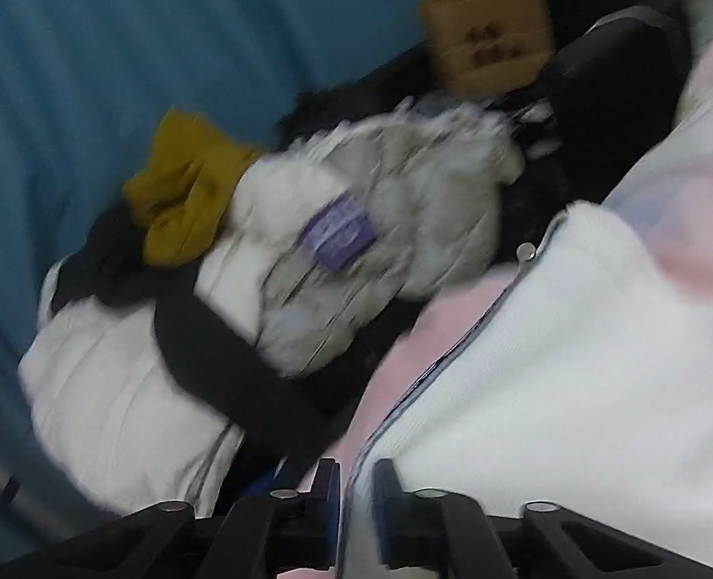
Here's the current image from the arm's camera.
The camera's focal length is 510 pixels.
Question: In this picture, how far from the camera is the point at 218,224, in inches?
Answer: 26.0 in

Question: In this picture, how far from the camera is the point at 92,391, in inches?
Answer: 23.3 in

Question: In this picture, how far from the camera is the point at 26,191, in inches?
Answer: 34.7 in

Question: In this picture, how far from the camera is the point at 206,14, in inches?
Answer: 39.2 in

Question: In this picture, how far from the camera is the point at 269,224, in inches?
Answer: 25.9 in

Question: In this picture, how far from the camera is the point at 488,66, in inches?
Answer: 44.2 in

Question: How far does the point at 265,387 lie from the point of view of this shot, in inches?
Answer: 22.7 in

